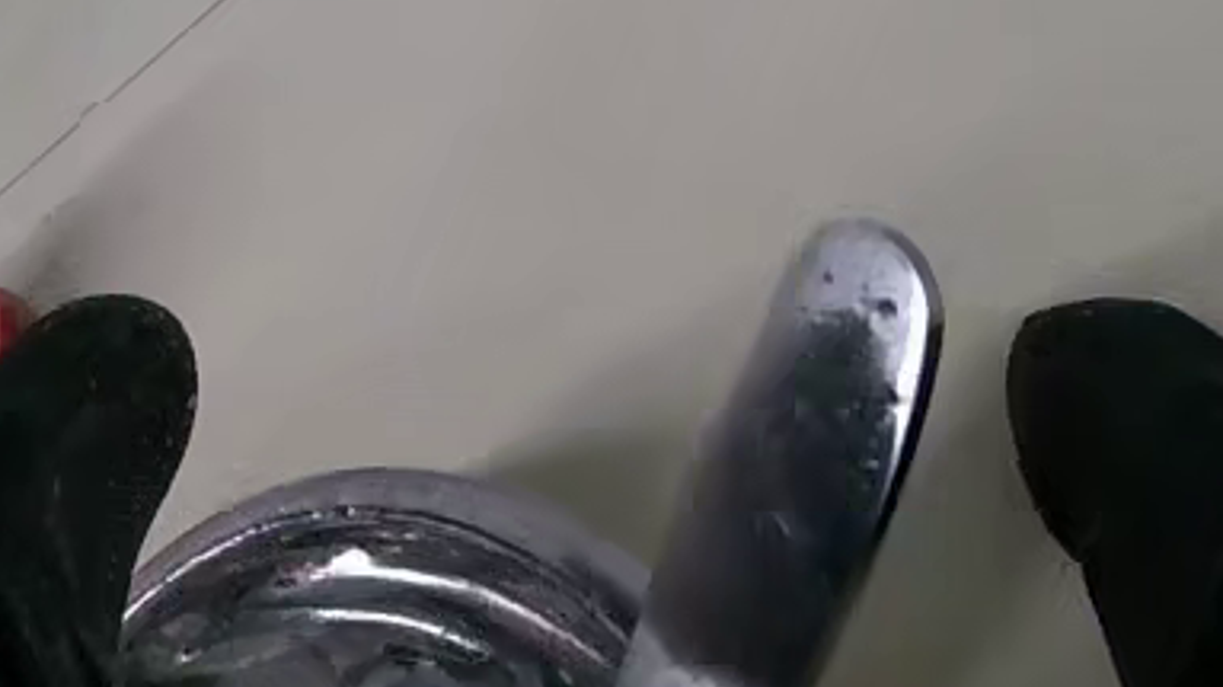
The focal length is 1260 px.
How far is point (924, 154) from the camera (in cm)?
12.6
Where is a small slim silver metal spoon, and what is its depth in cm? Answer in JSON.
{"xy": [796, 477], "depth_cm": 7.6}
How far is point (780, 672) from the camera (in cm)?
7.7
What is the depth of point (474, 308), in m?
0.165
